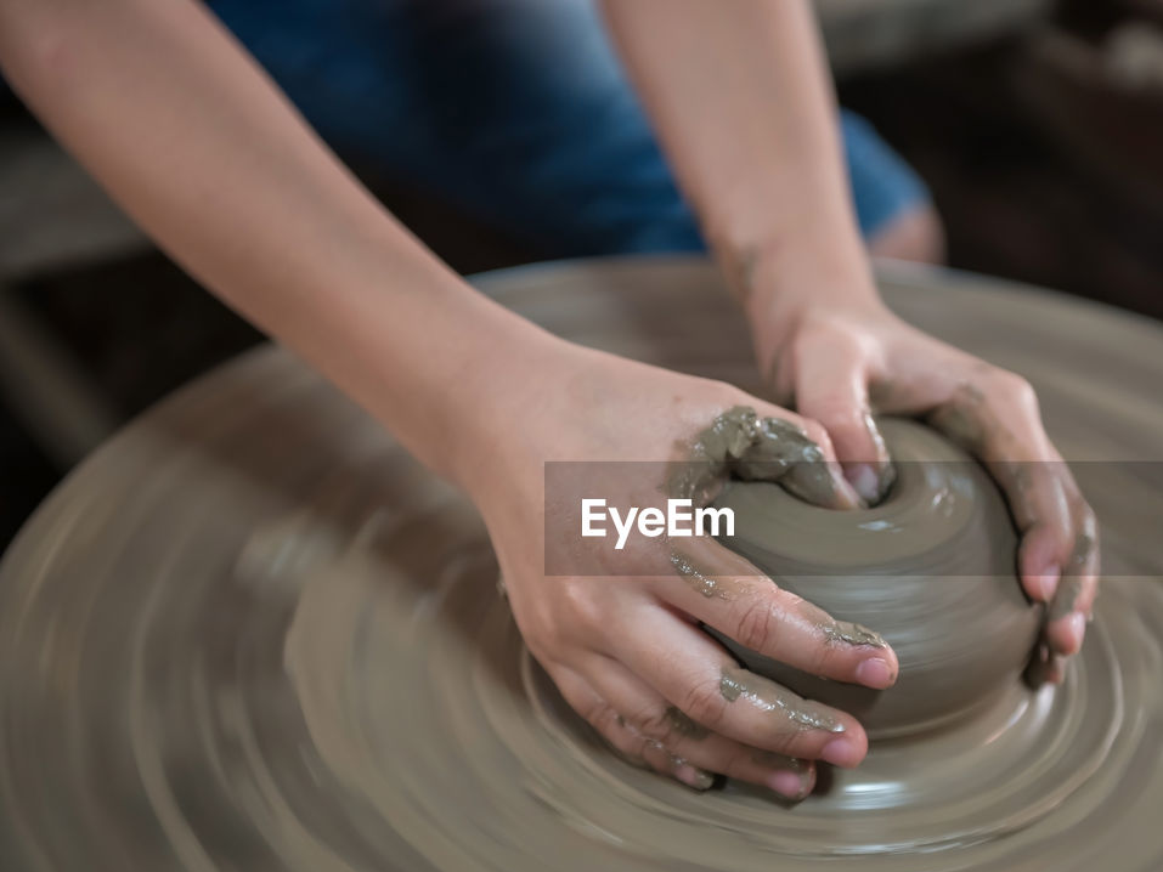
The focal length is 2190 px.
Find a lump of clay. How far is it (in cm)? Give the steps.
Position in the image: (903, 582)
Edges: (732, 482), (1017, 679)
Apparent size = sqrt((1017 - 732)^2 + (679 - 482)^2) = 346 px
True size ≈ 12.0 cm
Depth = focal length * true size / apparent size = 2190 * 12.0 / 346 = 76.0 cm
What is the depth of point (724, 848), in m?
0.726
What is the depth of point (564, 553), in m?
0.732
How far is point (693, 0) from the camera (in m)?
0.942
